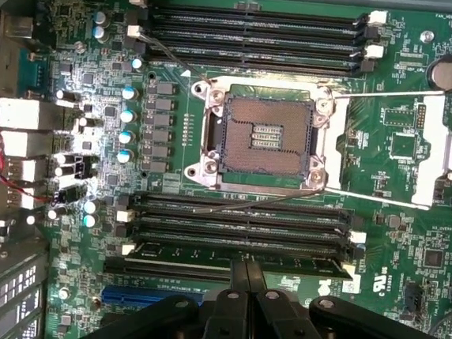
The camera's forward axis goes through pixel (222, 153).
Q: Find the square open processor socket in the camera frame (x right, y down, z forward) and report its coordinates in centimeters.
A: 2.6, -1.4, 20.9
